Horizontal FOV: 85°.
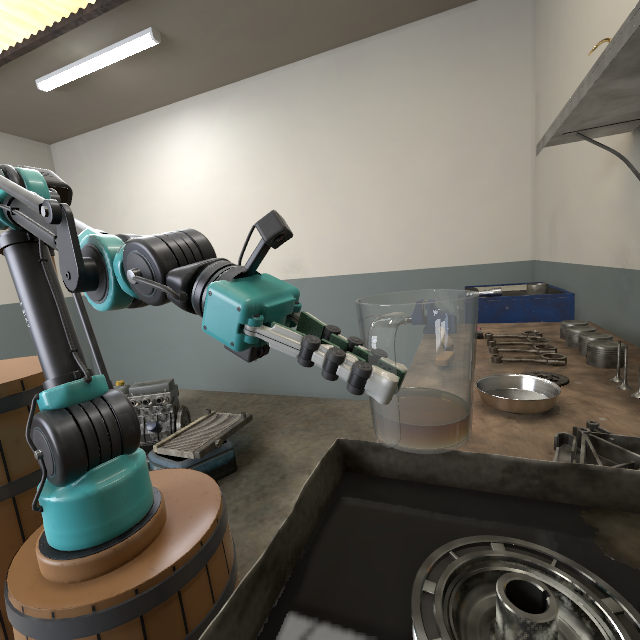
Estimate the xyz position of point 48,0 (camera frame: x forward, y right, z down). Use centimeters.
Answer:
(195.5, -151.8, -178.7)

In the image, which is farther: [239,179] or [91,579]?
[239,179]

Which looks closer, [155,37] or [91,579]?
[91,579]

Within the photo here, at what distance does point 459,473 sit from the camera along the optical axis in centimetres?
45.5

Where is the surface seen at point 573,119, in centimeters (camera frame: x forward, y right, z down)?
(87.7, 63.6, -50.3)

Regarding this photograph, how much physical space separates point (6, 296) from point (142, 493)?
4.075 metres

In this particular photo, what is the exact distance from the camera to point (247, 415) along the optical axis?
93.55 inches

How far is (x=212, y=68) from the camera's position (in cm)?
275.5

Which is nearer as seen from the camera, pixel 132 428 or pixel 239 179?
pixel 132 428

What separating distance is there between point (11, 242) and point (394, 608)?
0.753 meters

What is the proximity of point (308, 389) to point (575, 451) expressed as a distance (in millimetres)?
2816

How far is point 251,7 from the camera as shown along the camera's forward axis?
215.7 cm

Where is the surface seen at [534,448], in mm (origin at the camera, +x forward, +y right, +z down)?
(552, 339, 203)

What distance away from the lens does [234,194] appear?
3175 mm

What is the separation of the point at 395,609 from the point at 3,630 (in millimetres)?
904

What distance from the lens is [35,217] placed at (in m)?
0.516

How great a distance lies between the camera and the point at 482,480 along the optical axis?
1.461ft

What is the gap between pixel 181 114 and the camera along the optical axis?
3231 millimetres

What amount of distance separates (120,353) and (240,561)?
3.358m

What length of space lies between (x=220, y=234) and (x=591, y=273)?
2854mm

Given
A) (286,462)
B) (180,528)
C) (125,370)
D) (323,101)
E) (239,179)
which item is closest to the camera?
(180,528)

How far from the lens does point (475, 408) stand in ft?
2.334

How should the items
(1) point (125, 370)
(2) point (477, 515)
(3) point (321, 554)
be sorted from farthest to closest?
(1) point (125, 370), (2) point (477, 515), (3) point (321, 554)
